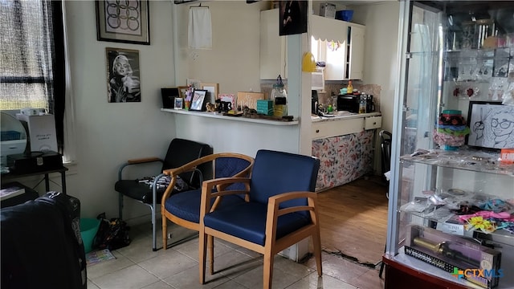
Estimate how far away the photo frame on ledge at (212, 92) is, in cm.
337.8
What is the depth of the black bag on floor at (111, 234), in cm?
308.8
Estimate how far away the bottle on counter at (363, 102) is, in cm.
510.5
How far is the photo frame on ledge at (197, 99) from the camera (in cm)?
341.7
